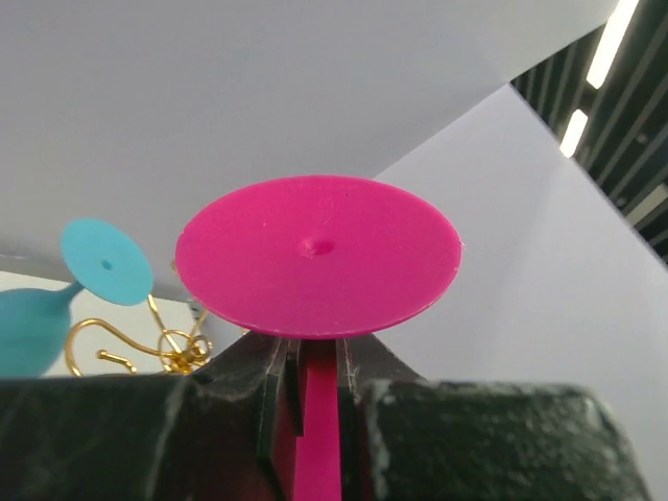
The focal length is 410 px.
- range offset point 475,289 behind point 43,99 (cm): 40.4
- point 591,158 or point 587,469 in front: point 587,469
- depth of point 405,326 (cm): 91.2
- point 466,189 camera distance (cm): 94.1
- point 239,54 distance from viewpoint (cm): 55.5
- est. distance point 239,54 to point 405,326 (cm): 62.9
